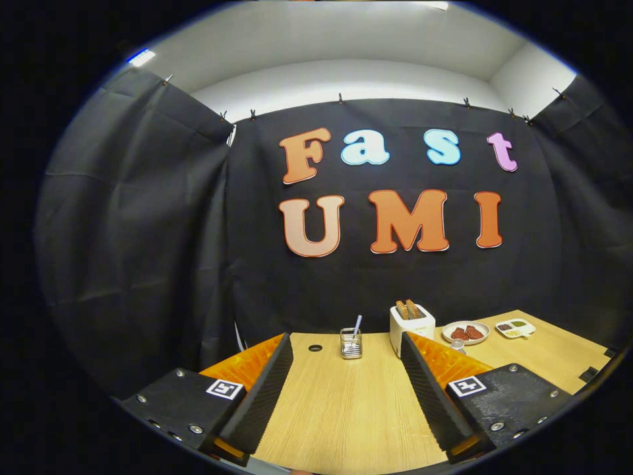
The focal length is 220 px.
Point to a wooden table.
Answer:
(348, 408)

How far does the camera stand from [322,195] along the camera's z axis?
3.093 ft

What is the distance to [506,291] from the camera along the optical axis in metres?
0.71

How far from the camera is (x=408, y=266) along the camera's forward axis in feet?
2.72

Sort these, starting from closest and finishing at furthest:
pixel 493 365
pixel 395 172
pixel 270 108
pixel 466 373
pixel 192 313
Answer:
pixel 466 373
pixel 493 365
pixel 192 313
pixel 395 172
pixel 270 108

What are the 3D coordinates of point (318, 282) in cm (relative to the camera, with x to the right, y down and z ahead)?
(0.4, 21.9, 91.4)

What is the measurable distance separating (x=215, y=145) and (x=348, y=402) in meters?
1.33

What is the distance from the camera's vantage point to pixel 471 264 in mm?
768

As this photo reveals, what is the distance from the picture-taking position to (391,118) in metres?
0.92

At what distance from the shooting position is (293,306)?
3.067 feet

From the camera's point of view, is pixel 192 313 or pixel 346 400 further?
pixel 192 313

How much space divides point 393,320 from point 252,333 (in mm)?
699

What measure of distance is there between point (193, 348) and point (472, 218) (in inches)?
53.80

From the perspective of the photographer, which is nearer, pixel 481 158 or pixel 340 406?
pixel 340 406

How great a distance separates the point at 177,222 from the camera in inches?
28.58

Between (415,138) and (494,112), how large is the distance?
763mm

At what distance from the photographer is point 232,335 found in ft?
2.94

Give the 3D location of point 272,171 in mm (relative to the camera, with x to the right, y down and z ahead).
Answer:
(-224, -373, 1011)
